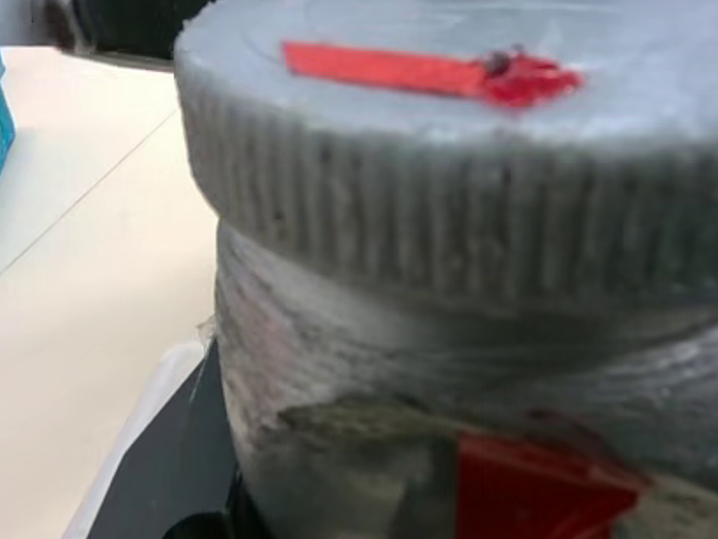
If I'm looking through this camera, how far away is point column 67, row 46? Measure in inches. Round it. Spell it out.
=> Three inches.
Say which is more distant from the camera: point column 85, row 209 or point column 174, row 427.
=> Point column 85, row 209.
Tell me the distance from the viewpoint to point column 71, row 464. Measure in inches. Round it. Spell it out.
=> Ten inches.
